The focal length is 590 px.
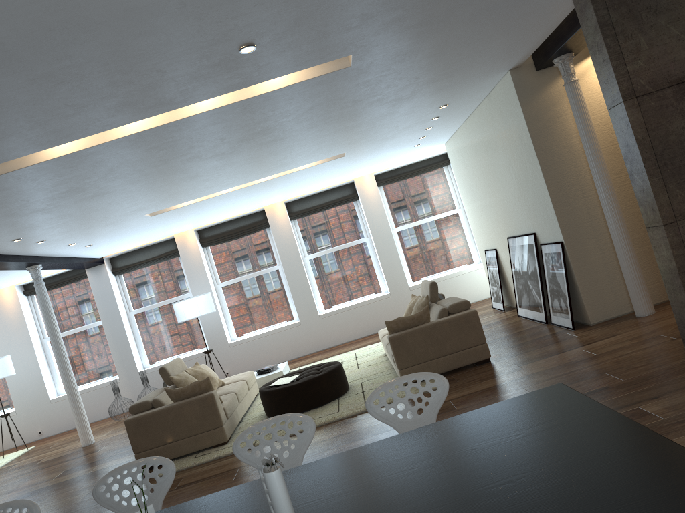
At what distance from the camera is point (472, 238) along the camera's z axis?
11.9 metres

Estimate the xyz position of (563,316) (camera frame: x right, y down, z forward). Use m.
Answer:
(2.56, 0.70, 6.88)

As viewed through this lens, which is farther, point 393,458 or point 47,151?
point 47,151

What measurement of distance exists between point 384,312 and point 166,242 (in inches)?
180

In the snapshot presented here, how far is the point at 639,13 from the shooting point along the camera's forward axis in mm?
4586

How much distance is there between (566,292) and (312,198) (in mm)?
6256

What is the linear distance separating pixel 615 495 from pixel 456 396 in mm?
4095

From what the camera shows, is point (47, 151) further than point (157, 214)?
No

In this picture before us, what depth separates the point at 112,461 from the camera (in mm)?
7377

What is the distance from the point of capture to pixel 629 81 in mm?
4577

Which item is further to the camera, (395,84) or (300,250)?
(300,250)

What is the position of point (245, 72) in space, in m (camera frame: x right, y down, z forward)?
(-0.69, -1.32, 4.24)

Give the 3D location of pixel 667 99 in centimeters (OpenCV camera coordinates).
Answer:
(251, -121, 458)

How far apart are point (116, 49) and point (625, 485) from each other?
319 centimetres

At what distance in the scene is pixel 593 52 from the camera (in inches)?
188

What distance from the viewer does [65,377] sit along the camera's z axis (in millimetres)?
9121

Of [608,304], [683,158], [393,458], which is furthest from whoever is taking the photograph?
[608,304]

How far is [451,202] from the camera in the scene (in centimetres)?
1199

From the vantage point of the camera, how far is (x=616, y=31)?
458cm

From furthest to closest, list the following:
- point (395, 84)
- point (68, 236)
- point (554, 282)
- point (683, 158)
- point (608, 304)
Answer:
point (68, 236), point (554, 282), point (608, 304), point (395, 84), point (683, 158)

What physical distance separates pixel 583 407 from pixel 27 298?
12.0 meters

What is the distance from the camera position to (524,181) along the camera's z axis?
7239 mm

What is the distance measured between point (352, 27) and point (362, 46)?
0.42m
